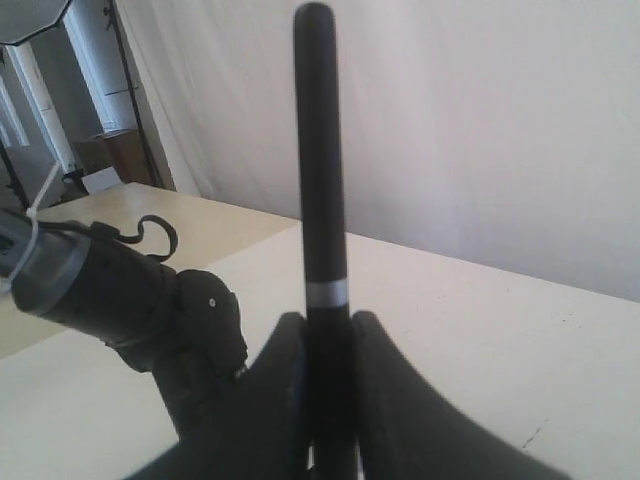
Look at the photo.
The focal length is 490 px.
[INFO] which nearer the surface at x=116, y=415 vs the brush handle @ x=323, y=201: The brush handle @ x=323, y=201.
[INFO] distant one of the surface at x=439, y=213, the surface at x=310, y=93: The surface at x=439, y=213.
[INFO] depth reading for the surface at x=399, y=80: 36 in.
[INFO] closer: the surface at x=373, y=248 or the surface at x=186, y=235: The surface at x=373, y=248.
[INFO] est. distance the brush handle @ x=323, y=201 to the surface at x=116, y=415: 25 in.
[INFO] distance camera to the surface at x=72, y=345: 34 in.
